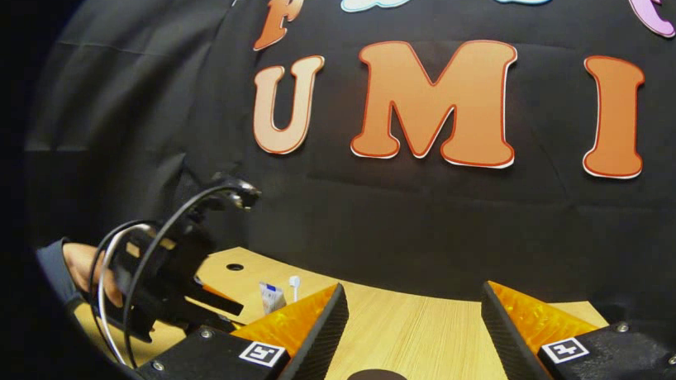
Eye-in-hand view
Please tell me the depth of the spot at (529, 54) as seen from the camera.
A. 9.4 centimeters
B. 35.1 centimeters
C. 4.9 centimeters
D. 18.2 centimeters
B

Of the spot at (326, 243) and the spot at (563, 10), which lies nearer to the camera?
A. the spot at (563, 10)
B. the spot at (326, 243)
A

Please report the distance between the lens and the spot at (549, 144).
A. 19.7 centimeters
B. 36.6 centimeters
B

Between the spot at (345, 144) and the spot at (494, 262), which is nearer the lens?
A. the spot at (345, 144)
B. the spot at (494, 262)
B

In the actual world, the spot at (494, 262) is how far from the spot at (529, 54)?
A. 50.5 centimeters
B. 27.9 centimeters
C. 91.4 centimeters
A

